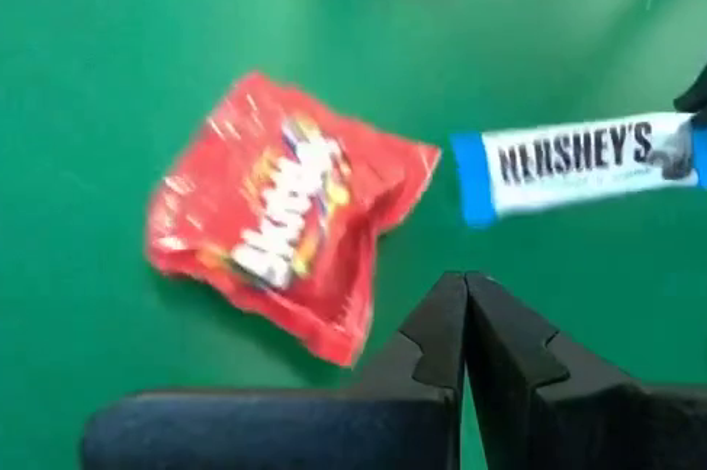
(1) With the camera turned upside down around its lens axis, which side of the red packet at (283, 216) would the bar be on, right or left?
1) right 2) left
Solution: 2
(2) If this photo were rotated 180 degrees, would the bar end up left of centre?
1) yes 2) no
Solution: 1
